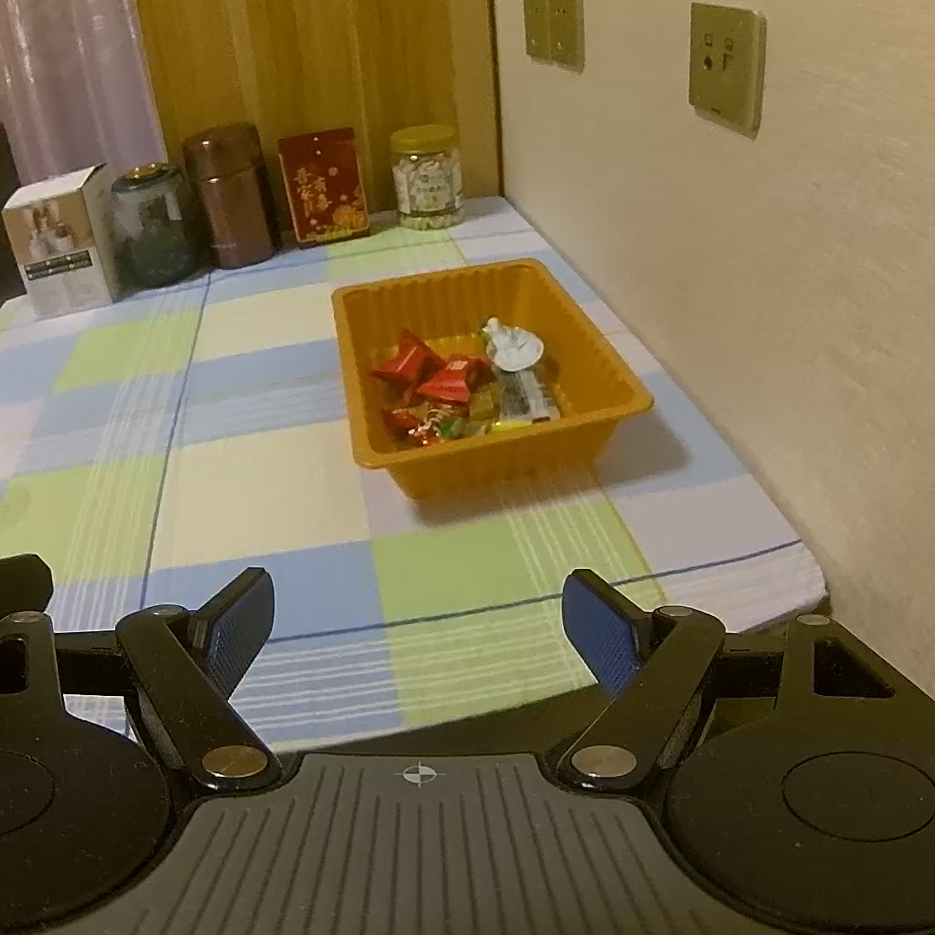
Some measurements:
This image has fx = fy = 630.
Which is nearer to the camera, would you say: the white box at (57,220) or the orange plastic tray at (445,308)?
Options: the orange plastic tray | the white box
the orange plastic tray
Do you know how wide the orange plastic tray at (445,308) is?
Options: 0.319m | 0.095m | 0.142m | 0.213m
0.213m
